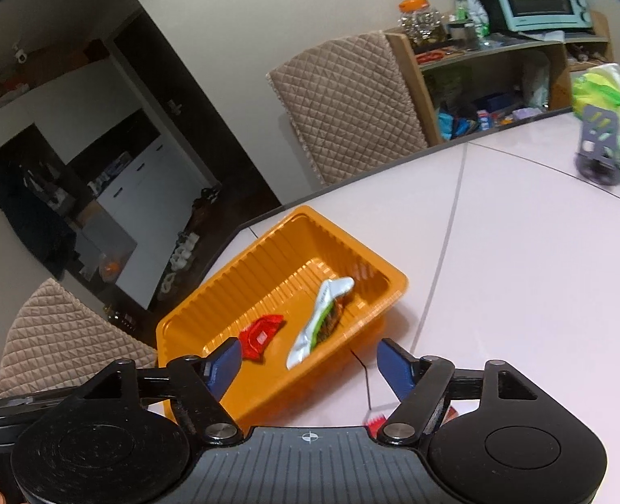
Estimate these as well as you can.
What's the depth of the orange plastic tray at [375, 258] in this frame? I need it in cm. Just the number.
28.1
How far off is the orange plastic tray at [375, 258] from the spot at [394, 271]? I need it in cm. Just the number.
2.8
Guess how far the red snack packet at [262, 335] is from the lens. I need it in cm. Just the number.
34.9
Work out which of the white-and-green snack packet at [322, 315] and the spot at [164, 29] is closer to the camera.
white-and-green snack packet at [322, 315]
Which object has the greater depth, the spot at [394, 271] or the spot at [317, 160]?
spot at [317, 160]
What's the distance to the spot at [441, 340] from the camera position? I need it in cm. Just the number.
26.1
How much distance separates the camera from the spot at [273, 374]? I need it in cm. Just the number.
32.1
Camera distance of the spot at [273, 147]? I need it in cm. Just the number.
135.4
